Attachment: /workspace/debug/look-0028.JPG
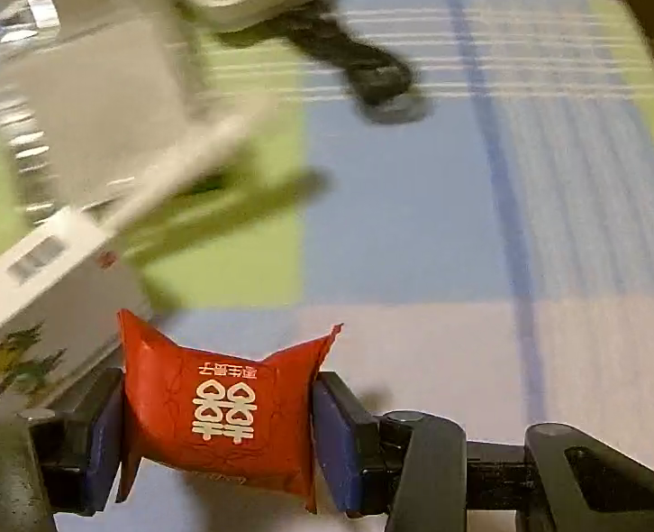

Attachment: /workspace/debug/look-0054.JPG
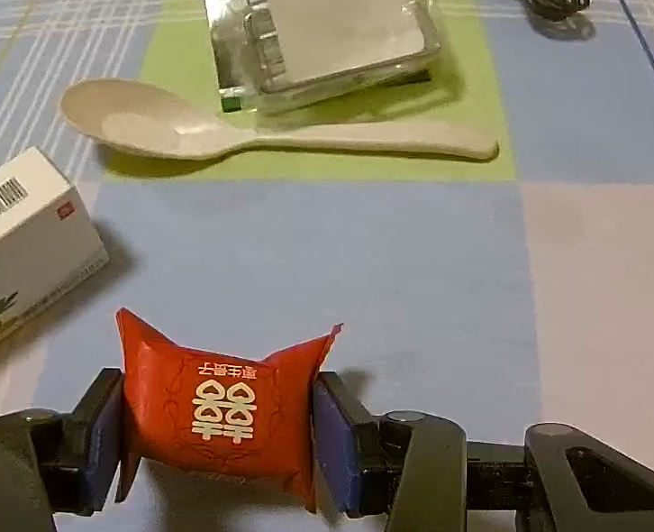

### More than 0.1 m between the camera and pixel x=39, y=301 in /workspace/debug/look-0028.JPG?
yes

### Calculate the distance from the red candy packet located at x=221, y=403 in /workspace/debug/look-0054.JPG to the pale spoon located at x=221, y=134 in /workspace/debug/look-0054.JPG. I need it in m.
0.133 m

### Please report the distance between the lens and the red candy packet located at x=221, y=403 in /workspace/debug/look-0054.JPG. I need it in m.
0.136 m

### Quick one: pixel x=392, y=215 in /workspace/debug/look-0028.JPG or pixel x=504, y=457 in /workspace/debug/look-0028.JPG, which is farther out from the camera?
pixel x=392, y=215 in /workspace/debug/look-0028.JPG

